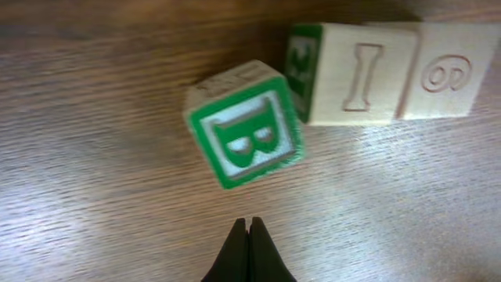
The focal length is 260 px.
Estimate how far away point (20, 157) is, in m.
0.096
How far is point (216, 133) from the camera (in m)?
0.075
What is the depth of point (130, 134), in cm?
10.0
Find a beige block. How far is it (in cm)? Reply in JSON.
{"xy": [456, 50], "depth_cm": 7.8}
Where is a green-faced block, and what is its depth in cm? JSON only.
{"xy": [239, 113], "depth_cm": 7.4}
